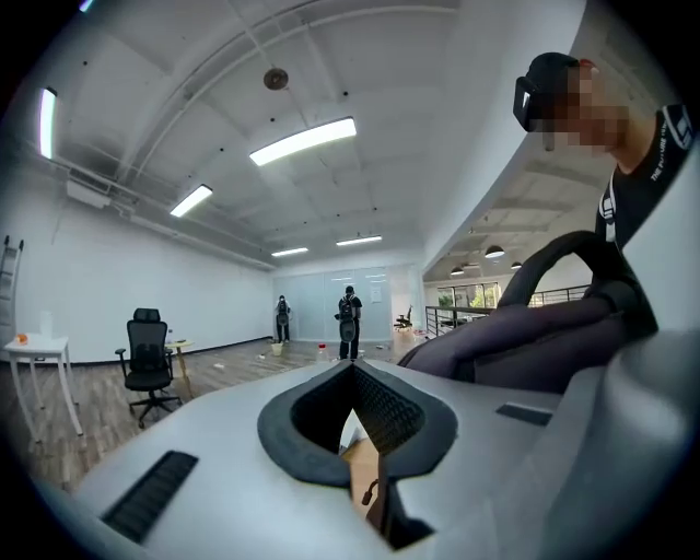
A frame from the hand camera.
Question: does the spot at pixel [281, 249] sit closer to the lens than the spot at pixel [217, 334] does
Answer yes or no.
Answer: no

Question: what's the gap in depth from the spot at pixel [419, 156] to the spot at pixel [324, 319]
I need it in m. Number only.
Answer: 2.78

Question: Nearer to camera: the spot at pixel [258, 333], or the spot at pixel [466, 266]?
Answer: spot at pixel [258, 333]

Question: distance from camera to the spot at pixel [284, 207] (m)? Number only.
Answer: 3.91

